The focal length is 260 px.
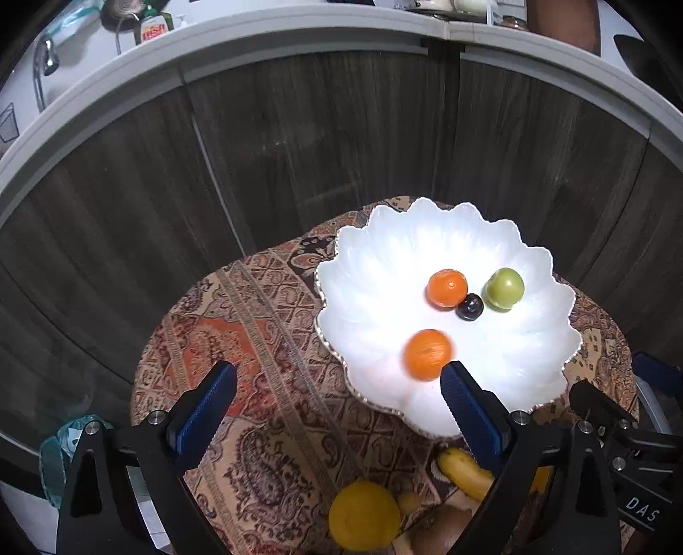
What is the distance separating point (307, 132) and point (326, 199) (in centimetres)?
12.9

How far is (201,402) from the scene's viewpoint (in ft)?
0.250

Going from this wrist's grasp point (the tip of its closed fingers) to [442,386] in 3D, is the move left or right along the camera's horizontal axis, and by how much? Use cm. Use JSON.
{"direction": "right", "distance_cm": 4.8}

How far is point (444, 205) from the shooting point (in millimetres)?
427

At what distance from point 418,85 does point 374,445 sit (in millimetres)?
540

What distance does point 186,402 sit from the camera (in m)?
0.074

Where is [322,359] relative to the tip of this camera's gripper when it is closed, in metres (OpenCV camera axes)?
(-0.016, 0.038, 0.136)

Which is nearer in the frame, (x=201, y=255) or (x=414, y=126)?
(x=201, y=255)

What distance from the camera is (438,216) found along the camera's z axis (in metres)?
0.317

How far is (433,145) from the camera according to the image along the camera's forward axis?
467 millimetres

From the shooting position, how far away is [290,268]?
1.150 ft

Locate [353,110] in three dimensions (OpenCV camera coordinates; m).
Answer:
(0.023, -0.278, 0.340)

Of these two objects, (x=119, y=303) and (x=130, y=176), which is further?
(x=119, y=303)

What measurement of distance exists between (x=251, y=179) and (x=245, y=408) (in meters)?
0.300

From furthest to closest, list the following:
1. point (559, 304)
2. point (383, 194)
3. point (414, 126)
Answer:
point (383, 194) > point (414, 126) > point (559, 304)

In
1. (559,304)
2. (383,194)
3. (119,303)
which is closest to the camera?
(559,304)

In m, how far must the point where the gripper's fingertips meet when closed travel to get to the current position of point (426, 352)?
0.101

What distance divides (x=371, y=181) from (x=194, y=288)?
35.8 centimetres

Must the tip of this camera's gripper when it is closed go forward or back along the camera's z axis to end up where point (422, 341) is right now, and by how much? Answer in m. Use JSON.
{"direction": "forward", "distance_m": 0.075}

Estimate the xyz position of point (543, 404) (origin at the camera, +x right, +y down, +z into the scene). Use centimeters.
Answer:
(16.9, 9.4, 15.2)

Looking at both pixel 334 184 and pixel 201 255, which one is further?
pixel 334 184

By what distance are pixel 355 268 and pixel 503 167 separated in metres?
0.346

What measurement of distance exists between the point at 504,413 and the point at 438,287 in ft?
0.682

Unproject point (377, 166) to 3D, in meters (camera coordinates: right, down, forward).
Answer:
(0.073, -0.226, 0.442)

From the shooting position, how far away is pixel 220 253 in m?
0.395

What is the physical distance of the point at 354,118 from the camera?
351 mm

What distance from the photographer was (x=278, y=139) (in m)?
0.319
